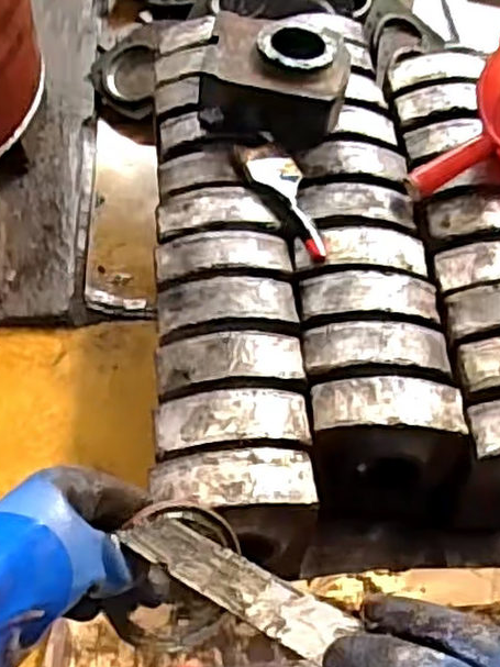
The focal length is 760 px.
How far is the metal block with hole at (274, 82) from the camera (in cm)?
97.0
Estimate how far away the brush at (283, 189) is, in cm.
90.0
